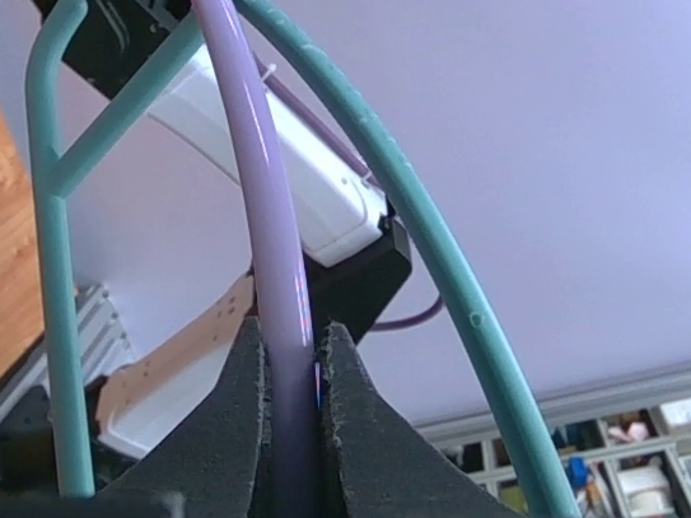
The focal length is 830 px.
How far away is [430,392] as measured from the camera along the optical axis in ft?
3.39

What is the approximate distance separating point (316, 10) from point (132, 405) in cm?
45.7

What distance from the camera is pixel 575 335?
999 mm

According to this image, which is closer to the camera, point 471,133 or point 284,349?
point 284,349

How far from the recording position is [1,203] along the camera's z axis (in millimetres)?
846

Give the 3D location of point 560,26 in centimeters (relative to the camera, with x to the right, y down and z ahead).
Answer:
(22.3, -24.4, 86.0)

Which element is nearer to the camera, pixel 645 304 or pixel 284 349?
pixel 284 349

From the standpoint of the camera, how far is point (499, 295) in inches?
38.80

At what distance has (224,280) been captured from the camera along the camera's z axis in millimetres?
1014

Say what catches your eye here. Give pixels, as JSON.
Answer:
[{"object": "lilac hanger", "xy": [257, 138]}]

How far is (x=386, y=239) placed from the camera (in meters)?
0.52

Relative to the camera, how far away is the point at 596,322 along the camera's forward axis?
39.01 inches

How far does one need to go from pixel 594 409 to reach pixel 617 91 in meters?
0.37

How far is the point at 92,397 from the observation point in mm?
707

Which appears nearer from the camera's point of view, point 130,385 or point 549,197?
point 130,385

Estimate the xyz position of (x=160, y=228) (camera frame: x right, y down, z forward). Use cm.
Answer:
(-22.1, -3.7, 97.5)

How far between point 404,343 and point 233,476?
0.95m

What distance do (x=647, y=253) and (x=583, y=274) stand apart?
0.07 metres
